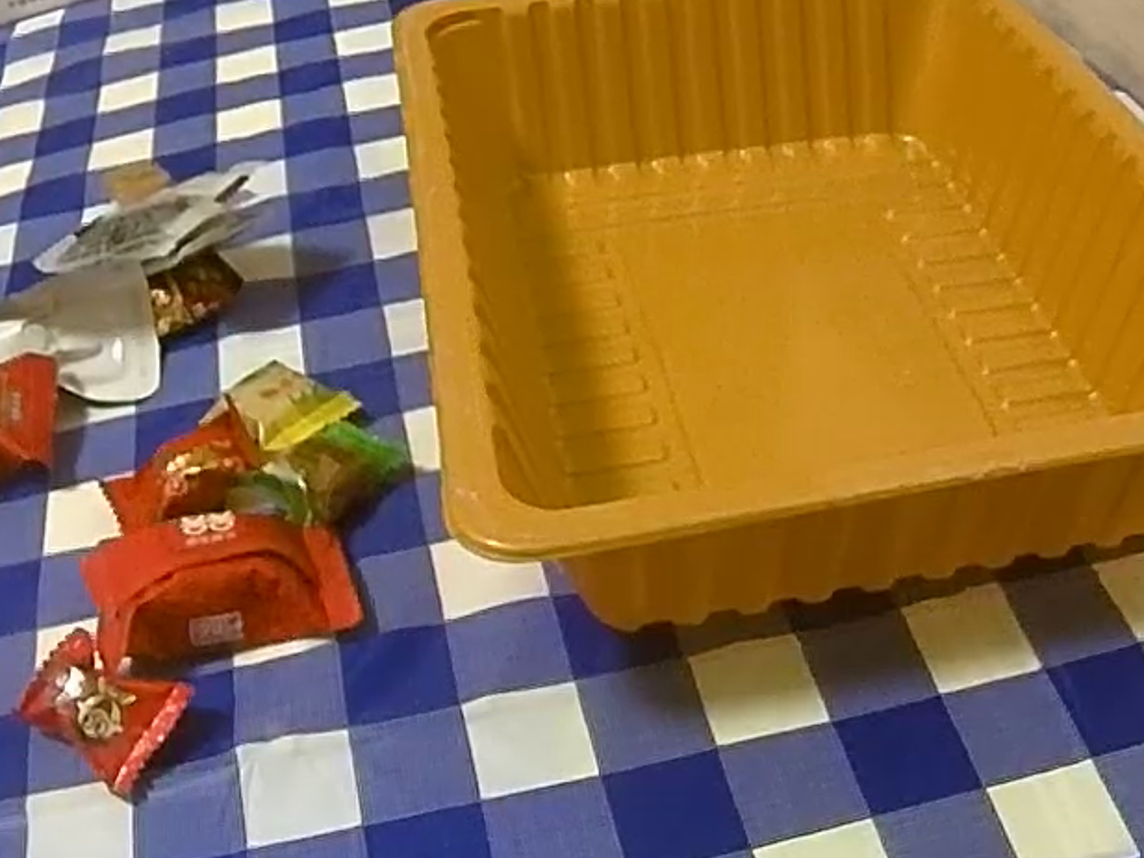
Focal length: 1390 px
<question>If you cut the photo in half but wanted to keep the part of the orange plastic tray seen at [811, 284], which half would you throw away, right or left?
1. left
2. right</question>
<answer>1. left</answer>
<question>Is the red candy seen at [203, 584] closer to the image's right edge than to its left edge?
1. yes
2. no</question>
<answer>2. no</answer>
